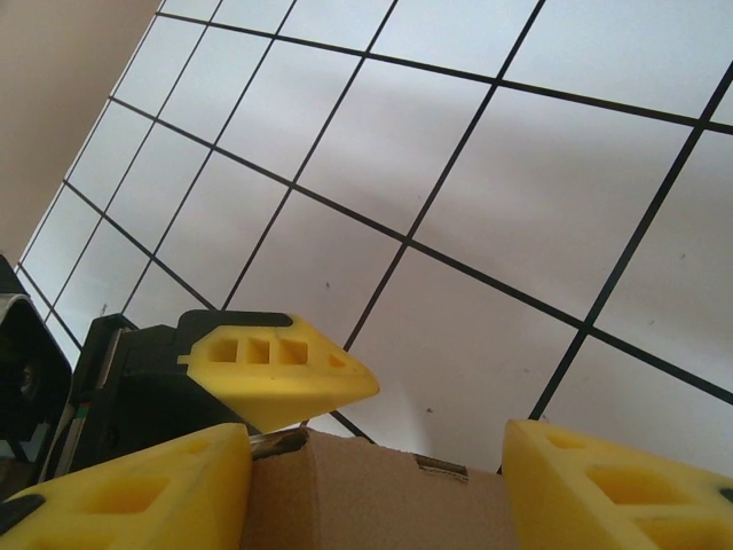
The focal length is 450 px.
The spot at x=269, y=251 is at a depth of 30 centimetres.
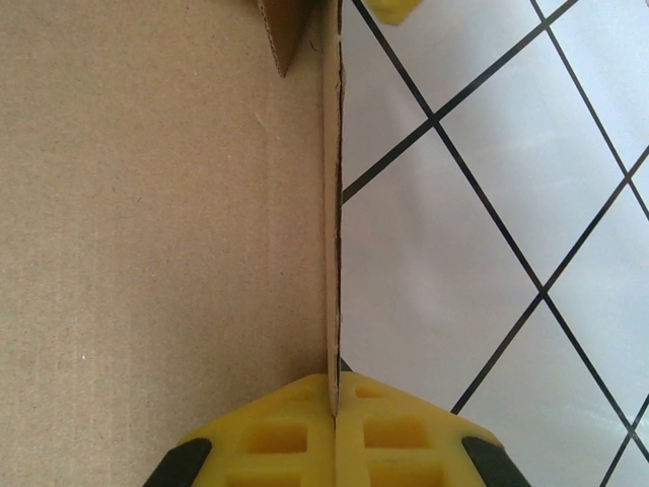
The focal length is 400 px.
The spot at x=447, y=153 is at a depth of 18 centimetres.
